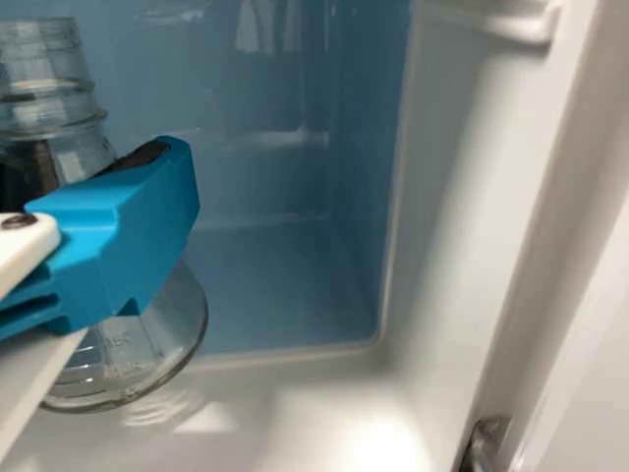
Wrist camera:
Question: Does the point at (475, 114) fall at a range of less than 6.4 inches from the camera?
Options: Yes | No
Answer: Yes

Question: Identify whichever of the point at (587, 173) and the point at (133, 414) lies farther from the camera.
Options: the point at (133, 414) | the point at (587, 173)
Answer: the point at (133, 414)

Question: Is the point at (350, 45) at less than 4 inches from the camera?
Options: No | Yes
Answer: No

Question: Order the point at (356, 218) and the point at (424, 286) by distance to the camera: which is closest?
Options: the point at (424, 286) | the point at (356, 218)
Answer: the point at (424, 286)

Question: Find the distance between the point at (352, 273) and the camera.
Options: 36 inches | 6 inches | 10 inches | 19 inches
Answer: 10 inches

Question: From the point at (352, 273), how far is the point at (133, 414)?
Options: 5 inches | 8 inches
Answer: 5 inches

